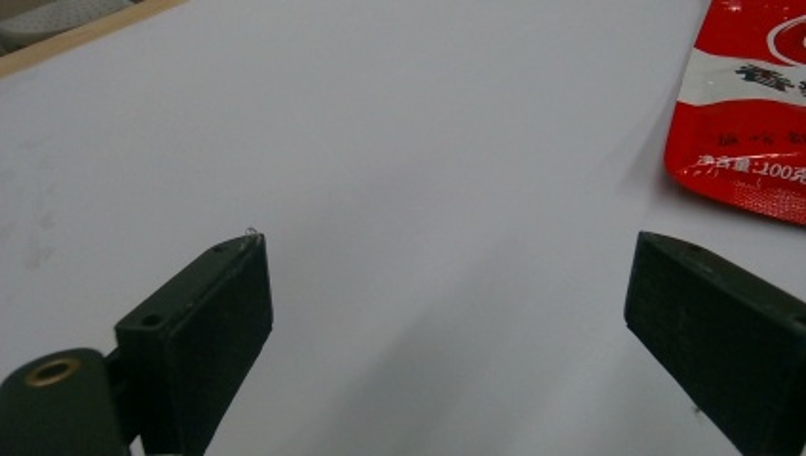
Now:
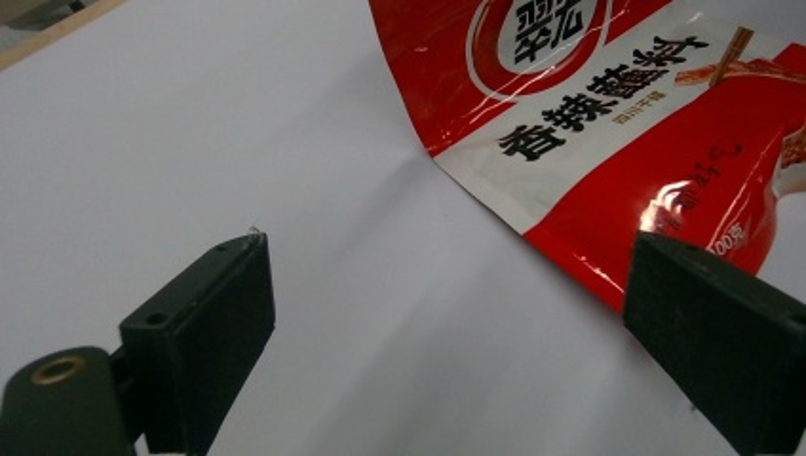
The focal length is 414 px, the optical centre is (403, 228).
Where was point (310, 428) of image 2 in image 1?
[470, 356]
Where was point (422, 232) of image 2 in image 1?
[566, 202]
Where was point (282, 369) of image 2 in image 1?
[438, 303]
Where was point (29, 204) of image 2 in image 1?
[182, 133]
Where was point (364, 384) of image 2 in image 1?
[519, 326]
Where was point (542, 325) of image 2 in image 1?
hidden
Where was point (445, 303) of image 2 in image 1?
[593, 265]
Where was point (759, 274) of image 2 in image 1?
out of view
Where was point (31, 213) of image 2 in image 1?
[184, 141]
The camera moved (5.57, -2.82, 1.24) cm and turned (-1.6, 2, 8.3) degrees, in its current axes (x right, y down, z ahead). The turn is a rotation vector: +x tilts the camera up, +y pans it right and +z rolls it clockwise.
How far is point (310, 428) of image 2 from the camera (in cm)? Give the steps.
Match in image 1: (470, 356)
Lens distortion: small
Corrected for the turn = (470, 356) rotated by (1.6, -2, -8.3) degrees = (471, 333)
Shift in x = 471 - 310 = 161 px
Pixels from centre = 471 - 403 = 68 px
Depth = (focal length · move right - pixels from centre · move ahead) / shift = (414 · 5.57 - 68 · 1.24) / 161 = (2305.98 - 84.32) / 161 = 2221.66 / 161 = 13.8 cm
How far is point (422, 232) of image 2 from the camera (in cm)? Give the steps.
Match in image 1: (566, 202)
Lens distortion: small
Corrected for the turn = (566, 202) rotated by (1.6, -2, -8.3) degrees = (544, 169)
Shift in x = 544 - 422 = 122 px
Pixels from centre = 544 - 403 = 141 px
Depth = (focal length · move right - pixels from centre · move ahead) / shift = (414 · 5.57 - 141 · 1.24) / 122 = (2305.98 - 174.84) / 122 = 2131.14 / 122 = 17.5 cm
